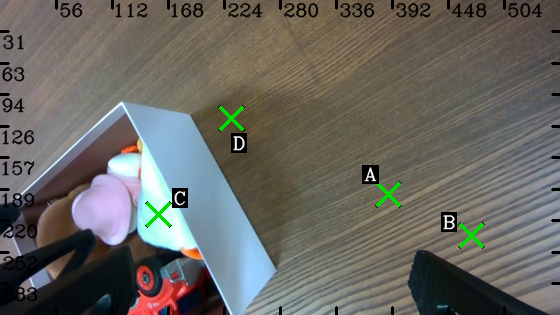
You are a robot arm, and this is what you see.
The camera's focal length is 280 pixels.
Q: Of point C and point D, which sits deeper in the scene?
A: point D
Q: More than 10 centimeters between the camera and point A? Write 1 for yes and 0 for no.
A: 1
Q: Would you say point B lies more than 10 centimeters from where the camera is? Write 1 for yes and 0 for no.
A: 1
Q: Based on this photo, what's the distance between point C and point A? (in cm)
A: 20.4 centimeters
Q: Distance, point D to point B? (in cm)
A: 24.2 centimeters
